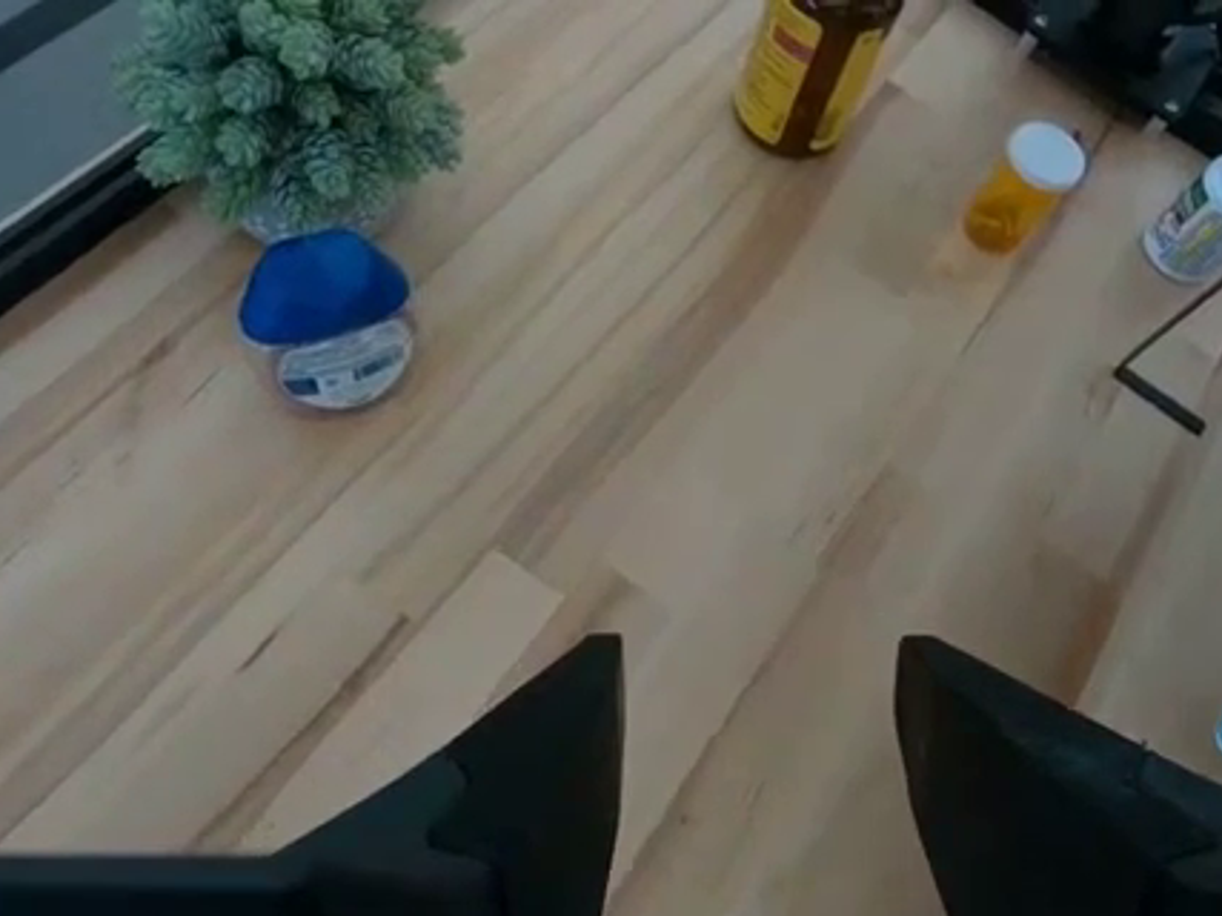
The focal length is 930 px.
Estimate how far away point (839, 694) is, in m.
0.451
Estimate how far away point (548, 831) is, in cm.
6.7
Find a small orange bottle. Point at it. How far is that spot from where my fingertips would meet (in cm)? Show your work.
Where the fingertips would meet: at (770, 686), depth ≈ 11.0 cm
Small orange bottle: at (1020, 190), depth ≈ 53.2 cm
Forward = object depth − fingertip depth = 53.2 − 11.0 = 42.2 cm
Right of the fingertips ≈ 18.4 cm
Down from the fingertips ≈ -21.2 cm
Total distance = √(forward² + right² + down²) = √(42.2² + 18.4² + (-21.2)²) = 50.7 cm
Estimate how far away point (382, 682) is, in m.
0.409
